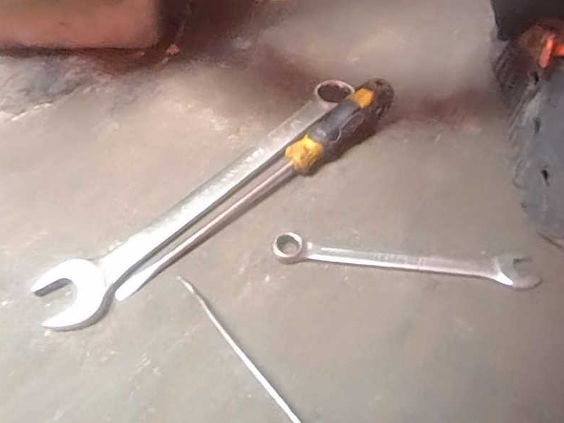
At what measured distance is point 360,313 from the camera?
284 millimetres

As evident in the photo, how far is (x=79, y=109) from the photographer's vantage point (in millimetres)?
403

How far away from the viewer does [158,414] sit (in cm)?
24.9

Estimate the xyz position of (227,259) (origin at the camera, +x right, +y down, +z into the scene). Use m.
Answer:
(-0.036, 0.032, 0.308)

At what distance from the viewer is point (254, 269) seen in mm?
303

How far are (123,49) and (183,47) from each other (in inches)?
2.24

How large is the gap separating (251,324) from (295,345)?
0.096ft

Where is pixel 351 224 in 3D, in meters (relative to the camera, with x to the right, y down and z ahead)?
(0.048, 0.009, 0.324)

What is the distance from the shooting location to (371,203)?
1.100 feet

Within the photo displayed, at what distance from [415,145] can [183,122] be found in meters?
0.191

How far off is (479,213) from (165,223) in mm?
220

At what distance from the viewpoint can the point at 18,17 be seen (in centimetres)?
40.4

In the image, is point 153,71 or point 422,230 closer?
point 422,230

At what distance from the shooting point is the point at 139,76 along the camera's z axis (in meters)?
0.429

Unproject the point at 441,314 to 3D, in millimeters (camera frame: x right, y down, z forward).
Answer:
(96, 62, 282)

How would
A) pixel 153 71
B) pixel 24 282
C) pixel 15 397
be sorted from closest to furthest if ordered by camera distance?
1. pixel 15 397
2. pixel 24 282
3. pixel 153 71

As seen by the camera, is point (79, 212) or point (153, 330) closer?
point (153, 330)

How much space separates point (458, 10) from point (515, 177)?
250 mm

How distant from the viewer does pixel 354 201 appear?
337 millimetres

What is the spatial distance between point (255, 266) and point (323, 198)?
0.073 metres

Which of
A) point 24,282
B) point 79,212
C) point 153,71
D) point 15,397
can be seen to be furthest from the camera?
point 153,71

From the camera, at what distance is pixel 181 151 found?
371 mm

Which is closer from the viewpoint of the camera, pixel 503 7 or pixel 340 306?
pixel 340 306
